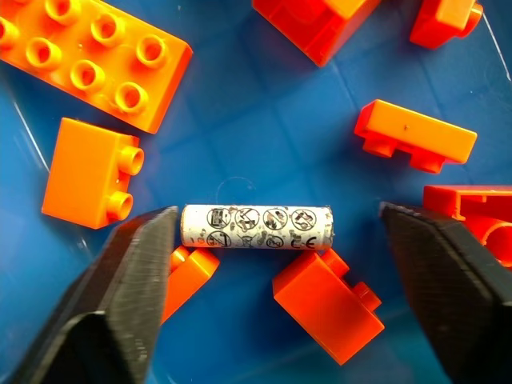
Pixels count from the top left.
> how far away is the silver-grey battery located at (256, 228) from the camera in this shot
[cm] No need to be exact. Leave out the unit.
10
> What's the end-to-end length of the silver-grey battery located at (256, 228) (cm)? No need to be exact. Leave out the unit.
5
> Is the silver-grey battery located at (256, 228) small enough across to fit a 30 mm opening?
yes
